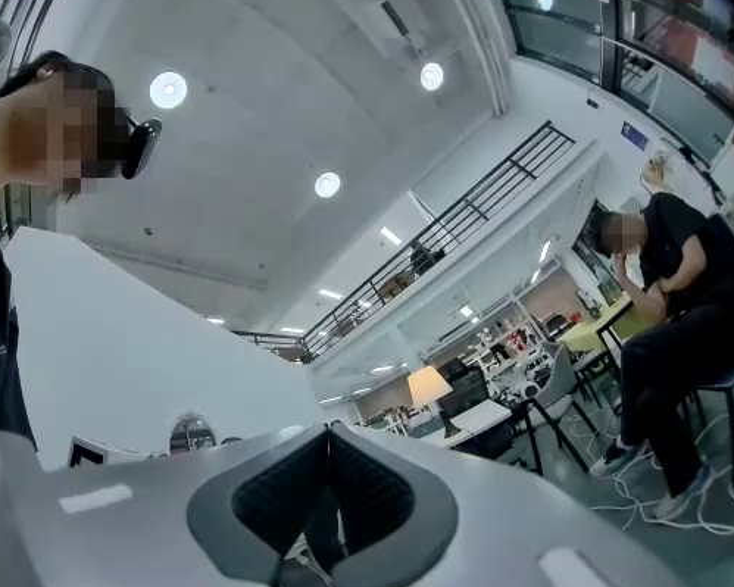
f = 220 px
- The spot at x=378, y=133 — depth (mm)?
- 4434 mm.
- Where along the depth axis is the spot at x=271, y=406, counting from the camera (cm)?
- 222.4 cm.
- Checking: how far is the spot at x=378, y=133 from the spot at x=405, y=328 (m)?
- 4.328 m.
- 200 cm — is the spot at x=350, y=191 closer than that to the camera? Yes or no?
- No.
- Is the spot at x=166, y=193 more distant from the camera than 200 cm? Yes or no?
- Yes.
